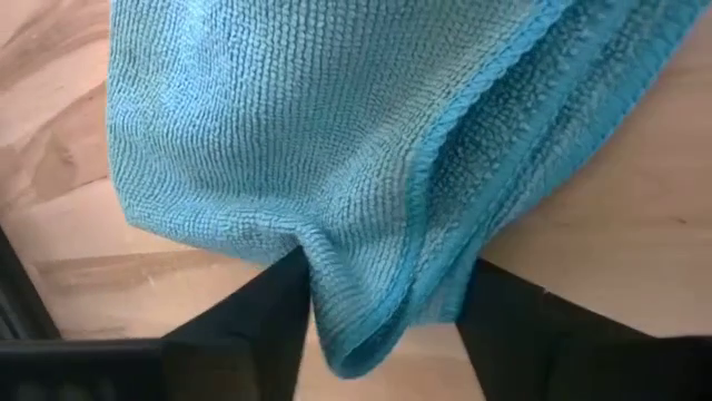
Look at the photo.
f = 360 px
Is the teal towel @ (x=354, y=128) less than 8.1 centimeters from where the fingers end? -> yes
